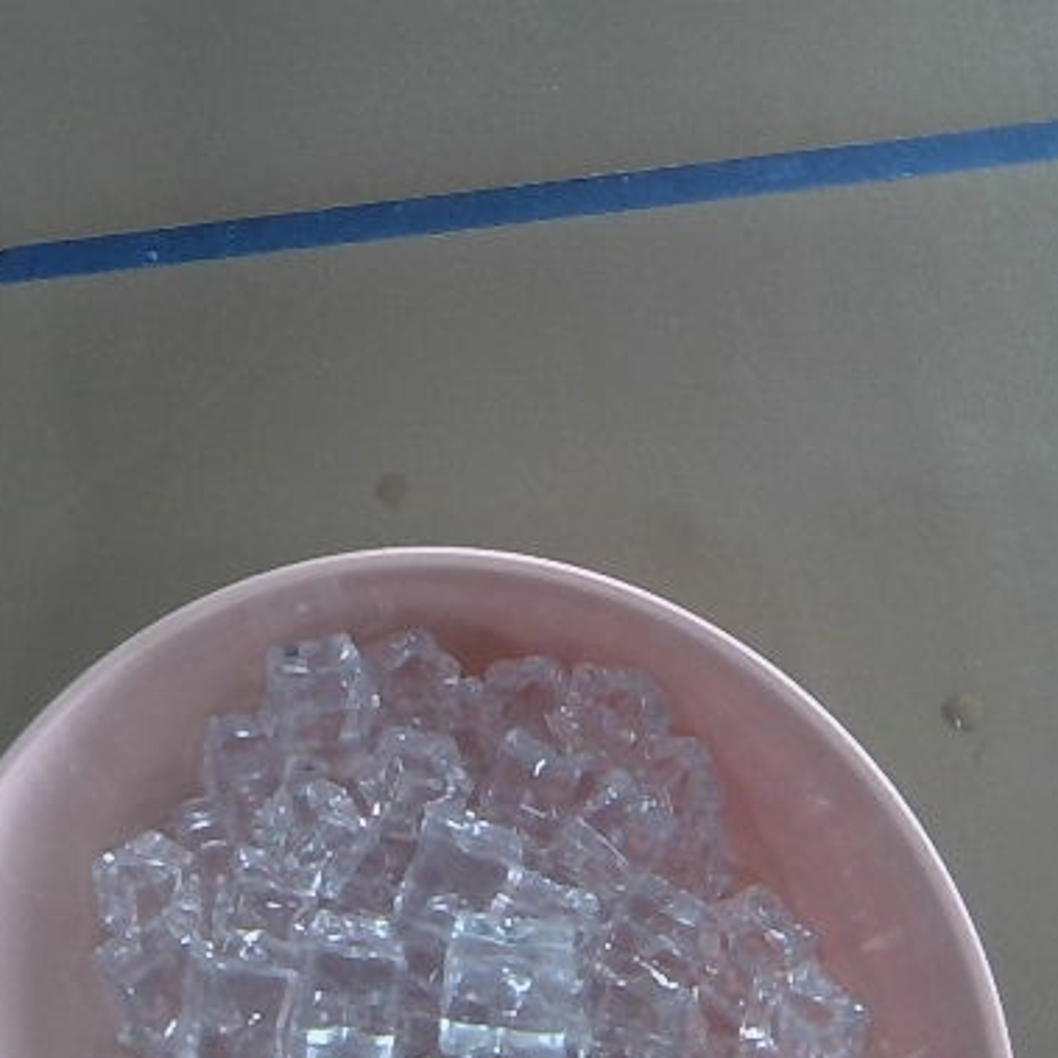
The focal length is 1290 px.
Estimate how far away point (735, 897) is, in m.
0.289
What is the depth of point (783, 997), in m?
0.278
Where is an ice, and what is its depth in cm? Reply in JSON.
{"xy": [512, 984], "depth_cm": 27.8}
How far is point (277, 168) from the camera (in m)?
0.352
